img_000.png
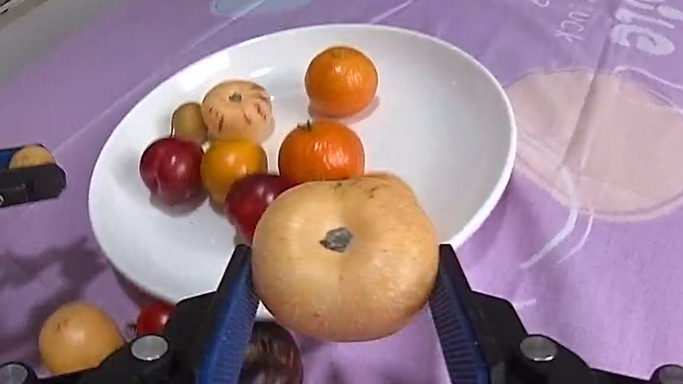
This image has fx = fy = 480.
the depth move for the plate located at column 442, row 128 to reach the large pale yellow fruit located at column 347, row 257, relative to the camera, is closer
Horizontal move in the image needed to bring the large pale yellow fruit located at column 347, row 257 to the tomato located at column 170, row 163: left.
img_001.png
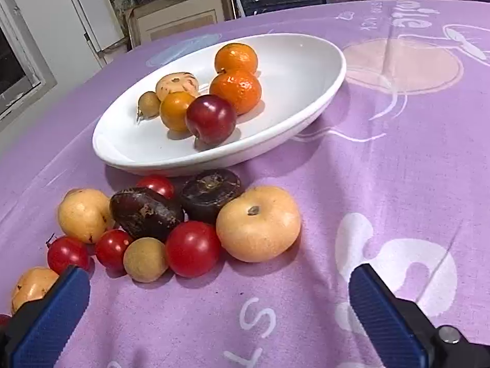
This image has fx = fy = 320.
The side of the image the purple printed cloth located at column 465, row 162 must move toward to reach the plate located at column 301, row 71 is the left.
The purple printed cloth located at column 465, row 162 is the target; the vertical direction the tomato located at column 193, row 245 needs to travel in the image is up.
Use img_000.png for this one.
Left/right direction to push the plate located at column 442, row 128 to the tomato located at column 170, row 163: left.
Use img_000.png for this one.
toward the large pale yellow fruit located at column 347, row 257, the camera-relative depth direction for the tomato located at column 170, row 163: closer
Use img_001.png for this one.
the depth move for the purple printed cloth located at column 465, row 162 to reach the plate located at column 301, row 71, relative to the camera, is farther
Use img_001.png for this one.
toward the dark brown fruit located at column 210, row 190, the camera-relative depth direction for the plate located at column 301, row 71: closer
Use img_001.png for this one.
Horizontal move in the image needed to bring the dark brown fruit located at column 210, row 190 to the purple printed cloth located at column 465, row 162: right.
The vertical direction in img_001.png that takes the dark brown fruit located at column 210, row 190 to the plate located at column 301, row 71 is up.
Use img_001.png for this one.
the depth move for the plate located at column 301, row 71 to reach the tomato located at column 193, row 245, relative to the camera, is closer
